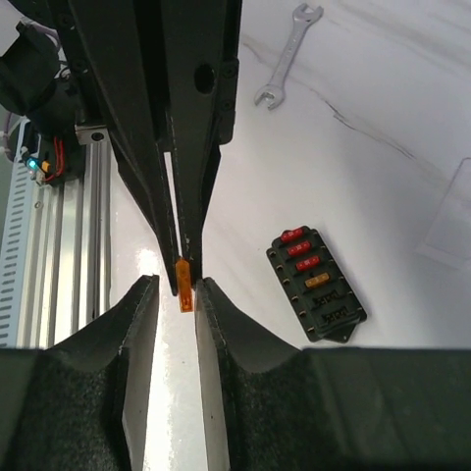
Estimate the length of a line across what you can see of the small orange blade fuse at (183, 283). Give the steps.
Actual span ~ 2.1 cm
Edges: (181, 258), (186, 311)
Span in the image = sqrt((186 - 181)**2 + (311 - 258)**2) = 53 px
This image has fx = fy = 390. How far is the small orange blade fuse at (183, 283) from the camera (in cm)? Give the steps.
Depth = focal length * actual span / span in the image = 390 * 2.1 / 53 = 15.5 cm
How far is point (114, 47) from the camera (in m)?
0.129
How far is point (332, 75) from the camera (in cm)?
44.8
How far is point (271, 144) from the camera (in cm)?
43.5
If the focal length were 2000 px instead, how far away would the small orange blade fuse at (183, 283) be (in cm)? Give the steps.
Depth = focal length * actual span / span in the image = 2000 * 2.1 / 53 = 79.2 cm
